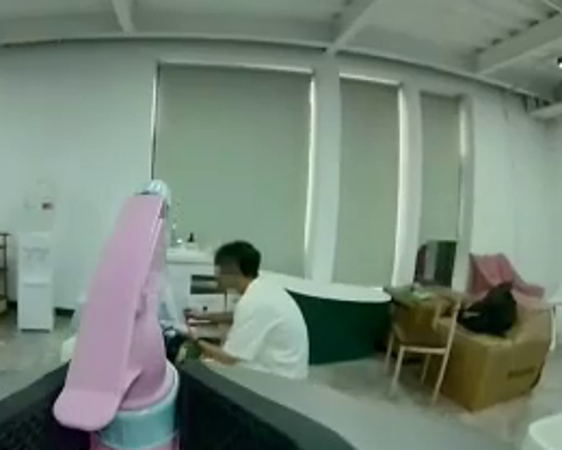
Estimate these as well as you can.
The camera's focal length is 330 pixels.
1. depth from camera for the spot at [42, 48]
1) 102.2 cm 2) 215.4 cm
2
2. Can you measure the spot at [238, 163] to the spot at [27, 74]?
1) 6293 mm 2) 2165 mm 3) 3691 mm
2
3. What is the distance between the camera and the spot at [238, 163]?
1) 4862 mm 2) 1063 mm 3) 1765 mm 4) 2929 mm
4
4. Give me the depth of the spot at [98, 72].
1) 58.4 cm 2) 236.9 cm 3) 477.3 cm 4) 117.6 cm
2
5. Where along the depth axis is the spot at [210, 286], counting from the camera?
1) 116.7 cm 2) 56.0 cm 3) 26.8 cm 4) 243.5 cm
4
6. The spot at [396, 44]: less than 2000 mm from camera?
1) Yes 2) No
2
